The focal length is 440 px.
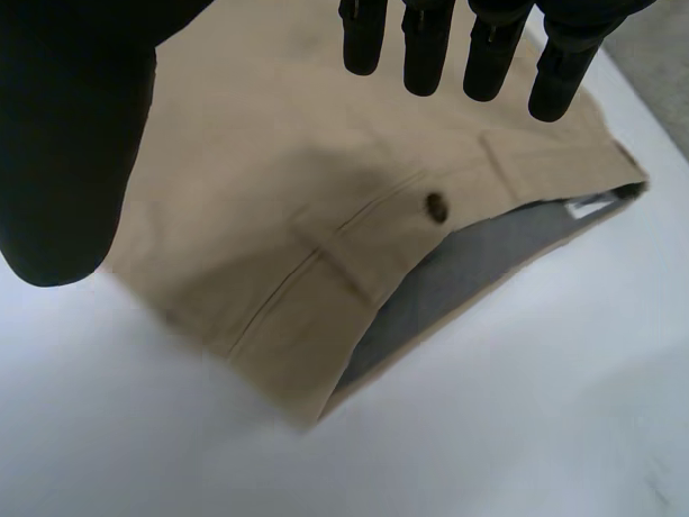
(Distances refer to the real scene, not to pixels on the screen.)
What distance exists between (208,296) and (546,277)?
221mm

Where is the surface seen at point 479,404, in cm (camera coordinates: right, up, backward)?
(6.8, -7.4, -22.5)

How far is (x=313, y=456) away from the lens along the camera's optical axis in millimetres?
180

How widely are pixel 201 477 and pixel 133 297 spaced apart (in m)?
0.075

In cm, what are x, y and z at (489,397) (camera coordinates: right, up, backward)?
(7.5, -7.2, -22.9)

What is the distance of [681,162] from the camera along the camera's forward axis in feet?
1.666

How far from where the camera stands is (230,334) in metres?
0.189

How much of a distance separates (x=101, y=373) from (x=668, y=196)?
1.693 ft

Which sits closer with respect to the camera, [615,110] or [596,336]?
[596,336]

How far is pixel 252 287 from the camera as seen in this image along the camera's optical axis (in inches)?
7.93

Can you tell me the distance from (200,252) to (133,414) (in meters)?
0.072

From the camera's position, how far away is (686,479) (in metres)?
0.263

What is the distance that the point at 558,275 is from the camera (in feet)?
0.992

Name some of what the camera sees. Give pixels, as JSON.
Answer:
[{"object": "small dark button", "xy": [436, 206]}]

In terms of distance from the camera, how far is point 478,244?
0.281 m

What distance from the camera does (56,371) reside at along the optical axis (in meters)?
0.159

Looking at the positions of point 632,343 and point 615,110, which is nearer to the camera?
point 632,343

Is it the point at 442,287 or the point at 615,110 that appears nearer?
the point at 442,287
